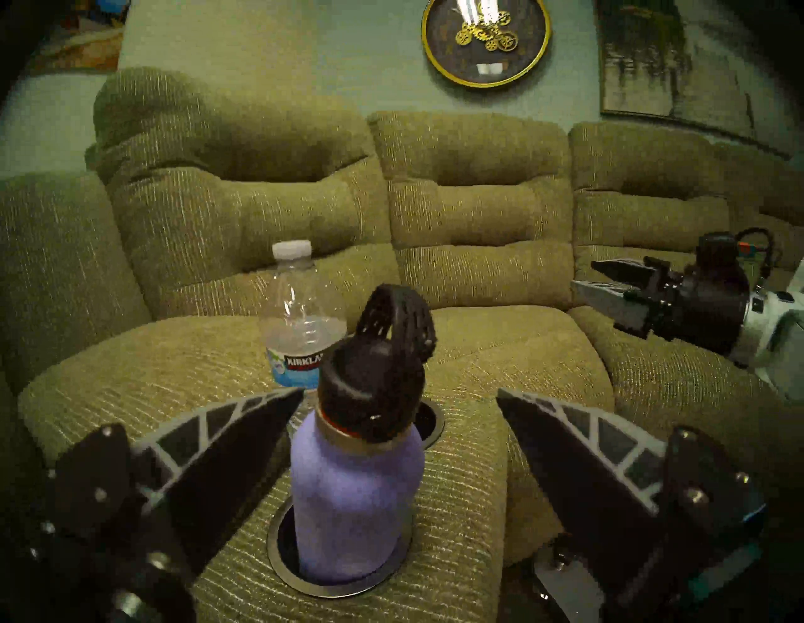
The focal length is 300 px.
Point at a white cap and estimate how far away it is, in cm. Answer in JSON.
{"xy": [291, 249], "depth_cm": 21.0}
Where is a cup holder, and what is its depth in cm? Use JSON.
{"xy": [283, 552], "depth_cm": 19.1}
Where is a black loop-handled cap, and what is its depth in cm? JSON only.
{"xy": [361, 412], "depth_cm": 11.1}
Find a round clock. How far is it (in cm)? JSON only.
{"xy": [484, 44], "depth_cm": 122.0}
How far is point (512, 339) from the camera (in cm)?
65.6
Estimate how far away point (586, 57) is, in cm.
112.3
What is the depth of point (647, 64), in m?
1.012
